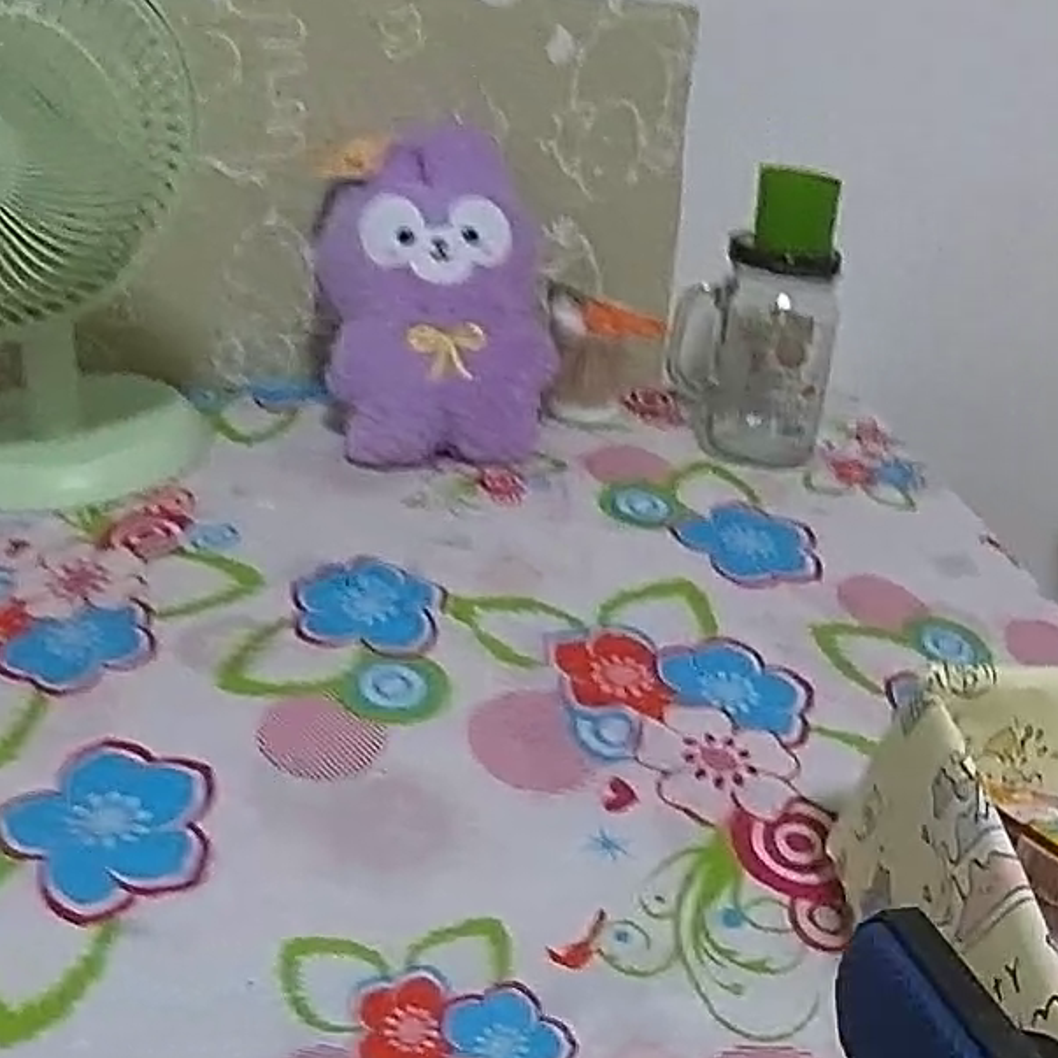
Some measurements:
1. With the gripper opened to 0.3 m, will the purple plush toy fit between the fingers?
Yep.
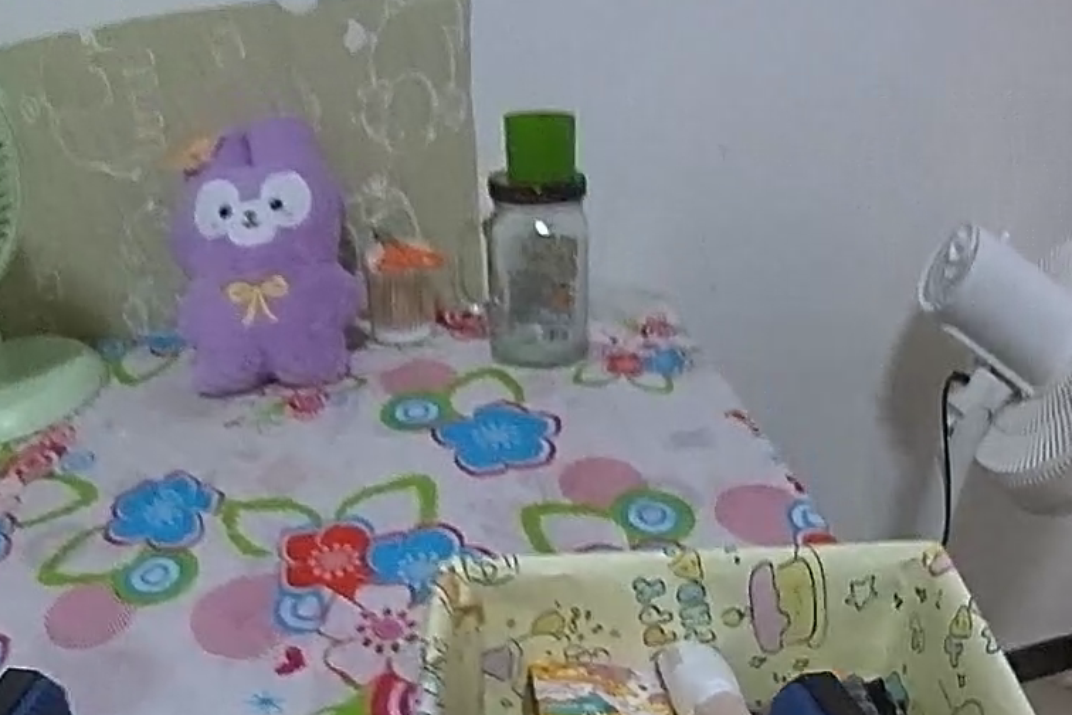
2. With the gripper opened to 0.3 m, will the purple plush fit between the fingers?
Yep.
